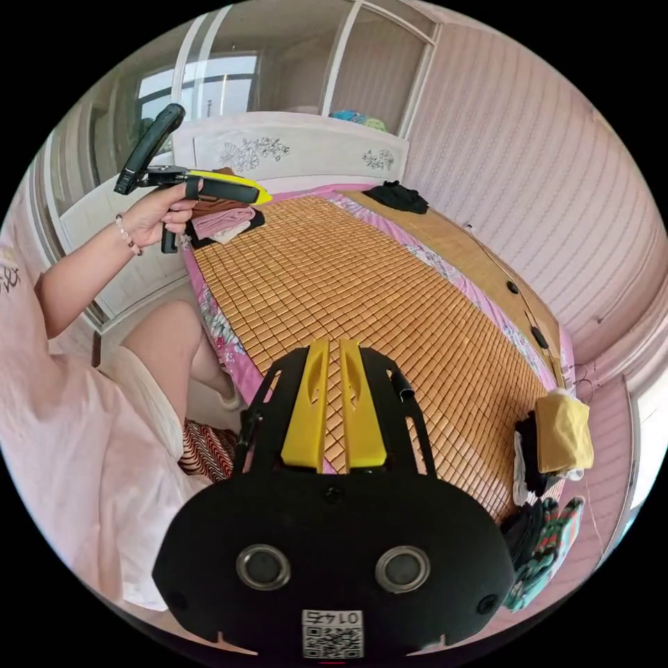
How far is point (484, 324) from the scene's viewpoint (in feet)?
2.176

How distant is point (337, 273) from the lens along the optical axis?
2.130ft

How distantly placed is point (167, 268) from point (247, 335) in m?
1.201

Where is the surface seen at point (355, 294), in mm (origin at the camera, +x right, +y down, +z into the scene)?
(64, -144, 609)

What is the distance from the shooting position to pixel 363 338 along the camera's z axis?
521 mm

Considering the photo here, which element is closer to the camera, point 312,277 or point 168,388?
point 168,388

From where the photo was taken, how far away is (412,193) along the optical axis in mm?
1296

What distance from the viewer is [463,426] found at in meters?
0.419

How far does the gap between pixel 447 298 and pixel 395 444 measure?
79.0 cm

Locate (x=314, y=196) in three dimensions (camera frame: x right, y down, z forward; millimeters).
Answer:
(-128, -900, 1034)

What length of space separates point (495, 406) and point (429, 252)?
78.5cm

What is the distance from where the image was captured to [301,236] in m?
0.746

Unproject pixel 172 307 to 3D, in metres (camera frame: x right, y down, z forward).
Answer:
(-0.425, -0.086, 0.404)

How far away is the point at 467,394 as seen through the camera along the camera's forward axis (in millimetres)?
475

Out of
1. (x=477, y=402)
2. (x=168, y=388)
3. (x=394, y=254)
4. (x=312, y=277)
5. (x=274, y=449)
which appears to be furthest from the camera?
(x=394, y=254)

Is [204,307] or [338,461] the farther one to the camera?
[204,307]

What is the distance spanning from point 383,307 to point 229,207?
0.688 metres

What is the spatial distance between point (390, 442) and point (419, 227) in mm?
1349

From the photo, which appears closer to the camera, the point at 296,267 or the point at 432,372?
the point at 432,372

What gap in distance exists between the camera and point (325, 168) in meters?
1.035

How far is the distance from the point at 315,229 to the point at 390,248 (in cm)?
34.8

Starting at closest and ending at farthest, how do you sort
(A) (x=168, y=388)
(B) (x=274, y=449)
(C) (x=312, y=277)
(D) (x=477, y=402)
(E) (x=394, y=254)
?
(B) (x=274, y=449), (A) (x=168, y=388), (D) (x=477, y=402), (C) (x=312, y=277), (E) (x=394, y=254)

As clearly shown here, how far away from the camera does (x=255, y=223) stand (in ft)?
2.305
